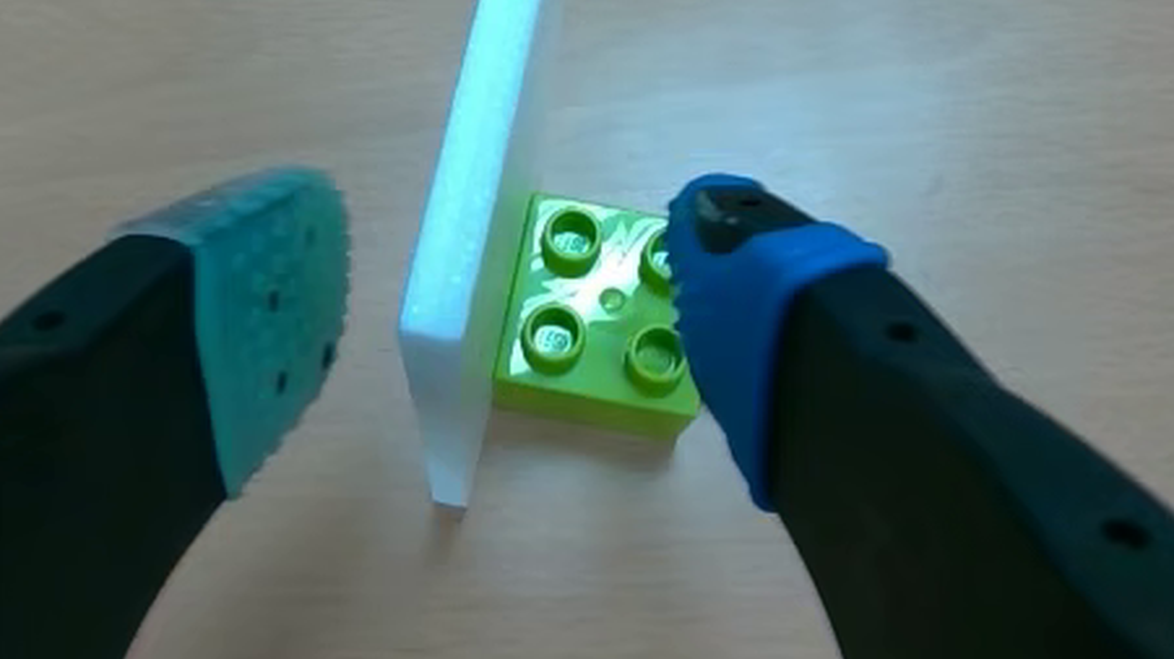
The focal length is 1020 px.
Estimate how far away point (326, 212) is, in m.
0.104
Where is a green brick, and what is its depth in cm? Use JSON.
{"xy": [589, 347], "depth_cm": 16.3}
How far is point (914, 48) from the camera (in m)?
0.221
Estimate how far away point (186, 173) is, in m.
0.194
